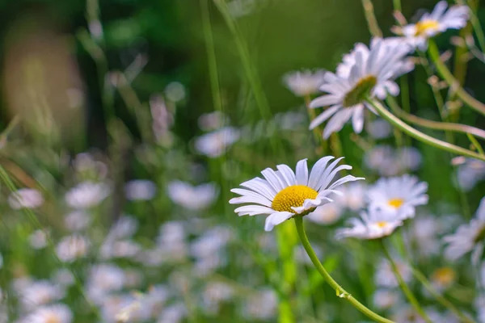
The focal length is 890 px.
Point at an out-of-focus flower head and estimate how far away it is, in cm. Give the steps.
Pixel: (360, 83)
Edge pixels: (310, 128), (402, 43)
Apparent size = √((402 - 310)² + (128 - 43)²) = 125 px
True size ≈ 5.6 cm
Depth = focal length × true size / apparent size = 890 × 5.6 / 125 = 39.9 cm
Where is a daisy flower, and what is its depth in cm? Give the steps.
Pixel: (290, 190)
Edge pixels: (235, 209), (363, 178)
Apparent size = √((363 - 235)² + (209 - 178)²) = 132 px
True size ≈ 5.0 cm
Depth = focal length × true size / apparent size = 890 × 5.0 / 132 = 33.7 cm
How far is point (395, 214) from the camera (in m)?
0.41
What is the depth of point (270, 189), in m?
0.34
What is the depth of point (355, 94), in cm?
39.7
